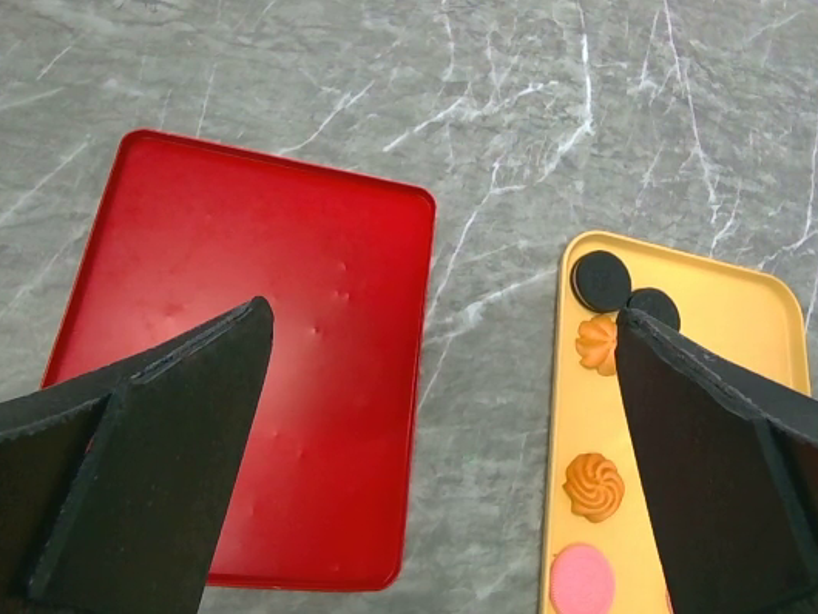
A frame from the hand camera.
Prompt: Which way should the wrist camera pan, right or left, to push the yellow tray at <740, 312> out of the image soonest?
Response: left

Prompt: Suppose I mirror this picture across its vertical axis. Would the red tray at <206, 227> then appear on the right or left?
Response: right

